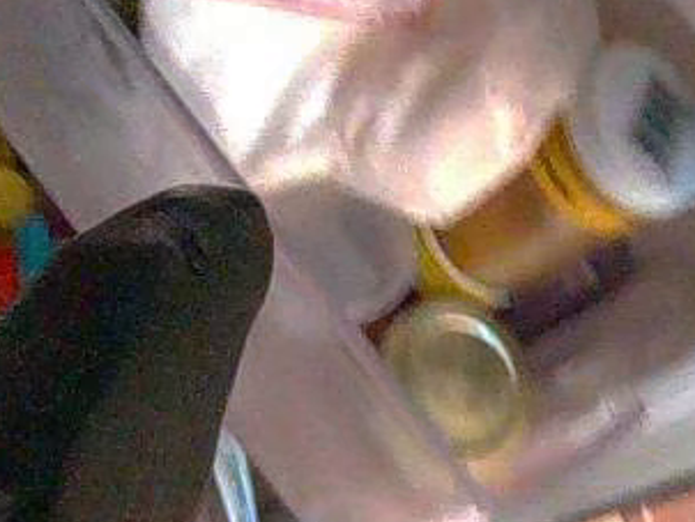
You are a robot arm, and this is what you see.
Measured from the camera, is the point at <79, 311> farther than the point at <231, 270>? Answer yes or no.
no
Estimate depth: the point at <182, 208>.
Somewhere near 90 mm.
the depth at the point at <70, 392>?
That's 67 mm.
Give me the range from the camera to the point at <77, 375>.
I'd say 68 mm.
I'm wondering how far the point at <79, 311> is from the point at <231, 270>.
Approximately 24 mm.
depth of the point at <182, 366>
I'd estimate 83 mm.
